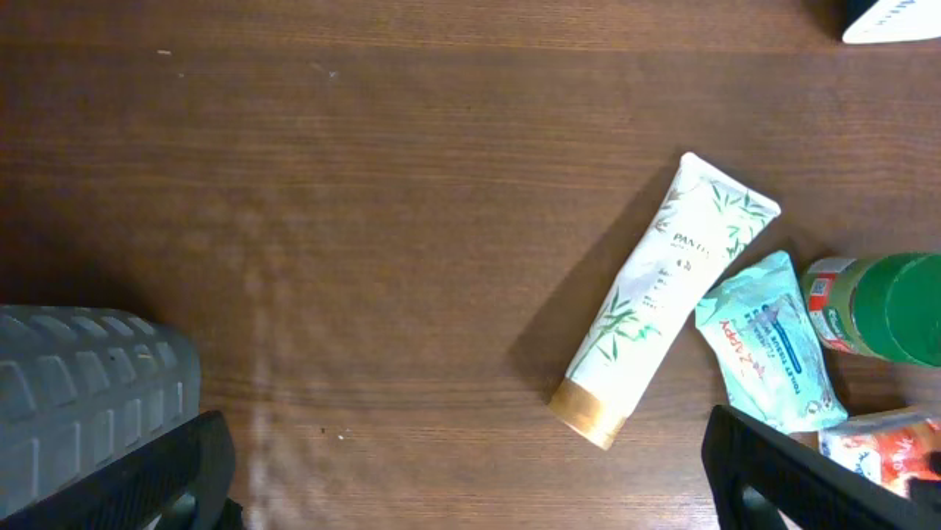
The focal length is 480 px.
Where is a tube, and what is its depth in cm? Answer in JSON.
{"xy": [713, 214], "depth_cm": 33.1}
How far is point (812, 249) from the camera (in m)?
0.356
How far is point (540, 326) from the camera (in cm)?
35.3
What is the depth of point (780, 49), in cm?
36.1
